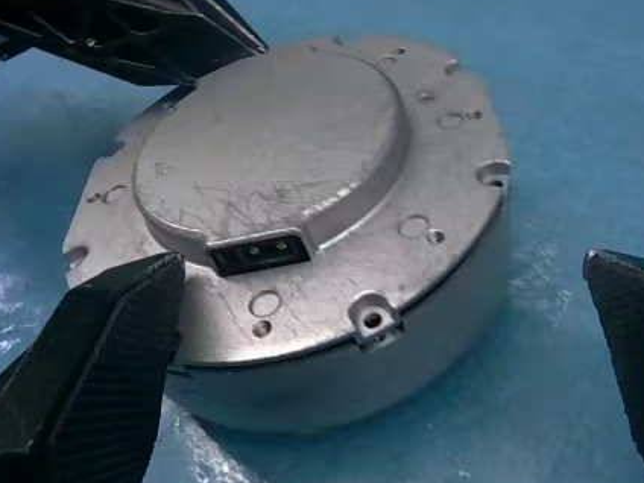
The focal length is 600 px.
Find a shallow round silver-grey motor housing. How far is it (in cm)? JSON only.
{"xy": [327, 183], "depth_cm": 10.7}
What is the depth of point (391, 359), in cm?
10.5
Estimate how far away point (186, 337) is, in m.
0.104
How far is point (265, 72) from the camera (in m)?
0.133
